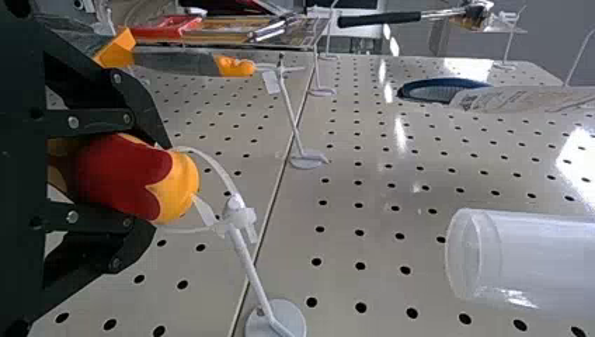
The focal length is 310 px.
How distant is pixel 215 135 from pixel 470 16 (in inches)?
16.91

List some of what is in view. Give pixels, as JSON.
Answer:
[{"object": "screwdriver handle", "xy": [118, 176]}]

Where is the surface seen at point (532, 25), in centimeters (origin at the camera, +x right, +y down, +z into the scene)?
(109.1, -66.9, 143.2)

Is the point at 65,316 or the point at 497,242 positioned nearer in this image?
the point at 497,242

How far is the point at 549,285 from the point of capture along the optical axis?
0.289ft

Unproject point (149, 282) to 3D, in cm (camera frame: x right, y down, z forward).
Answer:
(-9.6, 7.3, 19.0)

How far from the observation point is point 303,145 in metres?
0.323

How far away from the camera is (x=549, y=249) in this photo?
0.090 meters

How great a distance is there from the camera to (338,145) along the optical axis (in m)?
0.322

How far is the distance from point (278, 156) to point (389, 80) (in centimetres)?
26.3

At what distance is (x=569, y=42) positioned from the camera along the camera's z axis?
1.406 m

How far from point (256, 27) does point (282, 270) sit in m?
0.333

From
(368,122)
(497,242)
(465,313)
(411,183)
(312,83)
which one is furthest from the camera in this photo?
(312,83)

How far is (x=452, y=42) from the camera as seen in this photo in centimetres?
164.4

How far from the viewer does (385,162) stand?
295 mm

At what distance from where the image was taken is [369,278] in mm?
192

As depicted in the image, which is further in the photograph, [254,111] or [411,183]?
[254,111]

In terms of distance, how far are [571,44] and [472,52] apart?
403 millimetres
